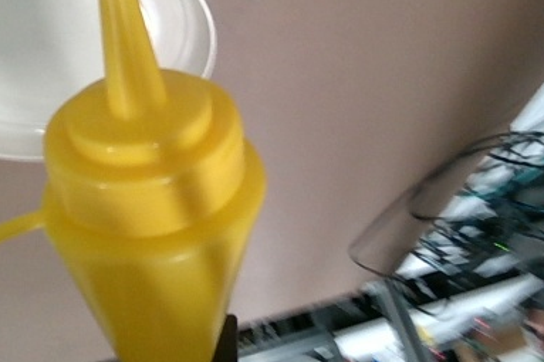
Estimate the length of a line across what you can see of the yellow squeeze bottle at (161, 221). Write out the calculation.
Actual span ≈ 3.9 cm
Opposite edges: (44, 196), (246, 240)
Apparent span = sqrt((246 - 44)^2 + (240 - 196)^2) = 207 px
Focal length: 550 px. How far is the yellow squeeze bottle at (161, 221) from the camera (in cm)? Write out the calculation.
Depth = focal length * actual span / apparent span = 550 * 3.9 / 207 = 10.4 cm
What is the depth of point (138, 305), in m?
0.11
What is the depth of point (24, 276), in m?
0.69
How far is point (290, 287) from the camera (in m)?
1.09
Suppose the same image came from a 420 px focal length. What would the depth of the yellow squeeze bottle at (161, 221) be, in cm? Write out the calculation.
Depth = focal length * actual span / apparent span = 420 * 3.9 / 207 = 7.9 cm
